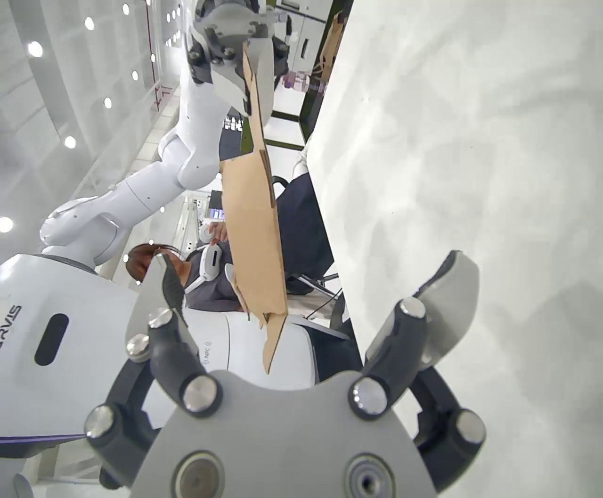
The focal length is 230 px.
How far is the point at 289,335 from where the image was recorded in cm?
49.6

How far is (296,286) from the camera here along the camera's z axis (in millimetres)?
945

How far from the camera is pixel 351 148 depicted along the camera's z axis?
41.1 cm

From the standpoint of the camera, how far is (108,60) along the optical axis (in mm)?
4672

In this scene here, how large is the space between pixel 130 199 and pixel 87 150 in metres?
6.236

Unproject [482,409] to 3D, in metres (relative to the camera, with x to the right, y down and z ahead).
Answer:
(0.158, 0.146, 0.168)

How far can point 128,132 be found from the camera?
5.683 m

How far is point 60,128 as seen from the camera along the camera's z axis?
394.9 cm

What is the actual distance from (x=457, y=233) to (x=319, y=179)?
39.6 centimetres

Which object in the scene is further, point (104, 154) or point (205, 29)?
point (104, 154)

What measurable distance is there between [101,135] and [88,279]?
262.75 inches

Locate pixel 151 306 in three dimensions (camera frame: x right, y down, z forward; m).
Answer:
(-0.056, 0.027, 0.085)

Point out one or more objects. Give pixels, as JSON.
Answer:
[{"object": "carton", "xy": [251, 227]}]

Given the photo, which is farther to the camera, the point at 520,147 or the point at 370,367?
the point at 520,147

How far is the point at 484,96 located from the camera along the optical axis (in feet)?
0.592

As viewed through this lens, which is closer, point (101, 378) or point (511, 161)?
point (511, 161)

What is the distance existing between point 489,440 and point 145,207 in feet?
2.079

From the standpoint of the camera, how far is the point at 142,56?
18.571ft
